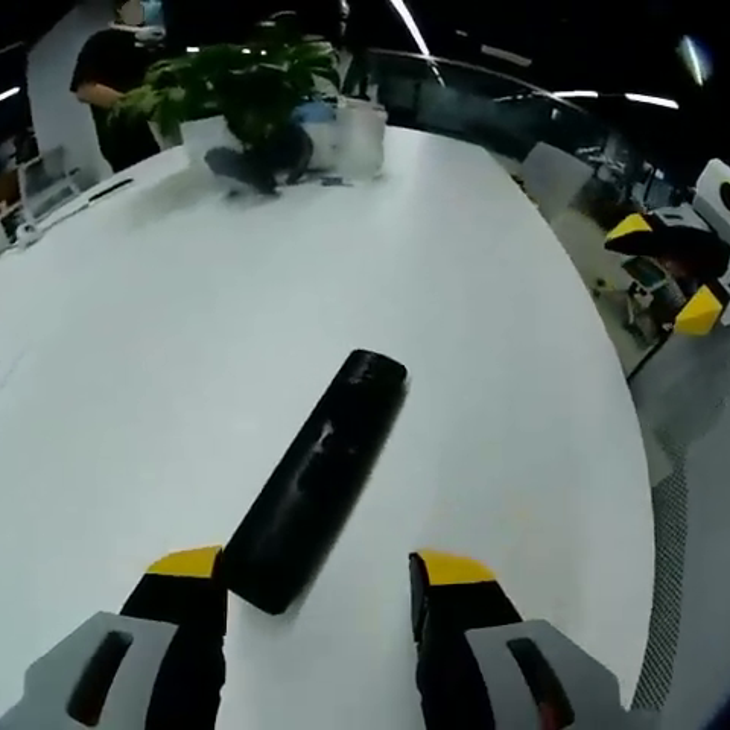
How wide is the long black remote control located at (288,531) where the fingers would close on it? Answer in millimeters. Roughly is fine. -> 41 millimetres
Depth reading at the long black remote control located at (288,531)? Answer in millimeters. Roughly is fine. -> 132 millimetres
